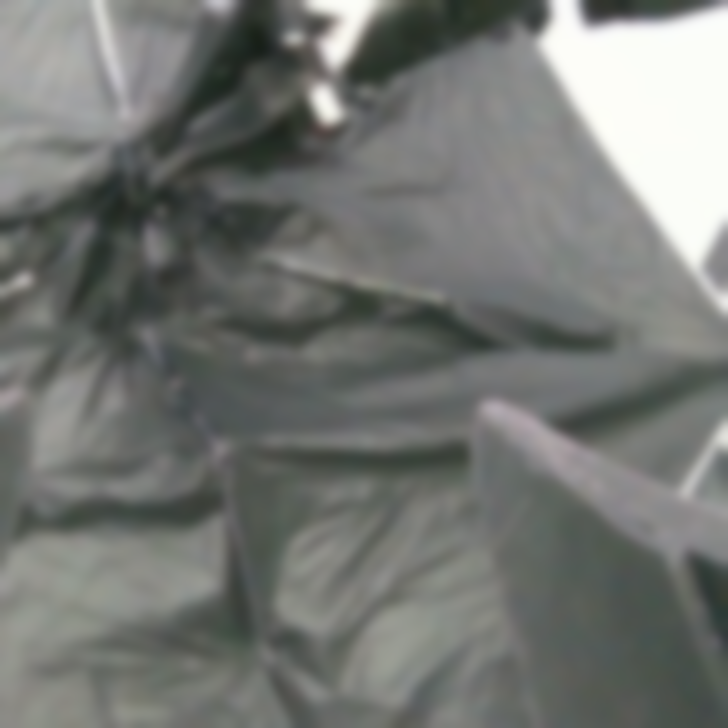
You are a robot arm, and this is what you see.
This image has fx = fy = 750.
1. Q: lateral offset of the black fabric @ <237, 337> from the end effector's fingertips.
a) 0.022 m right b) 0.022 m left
b
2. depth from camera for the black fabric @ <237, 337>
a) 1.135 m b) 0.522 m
b
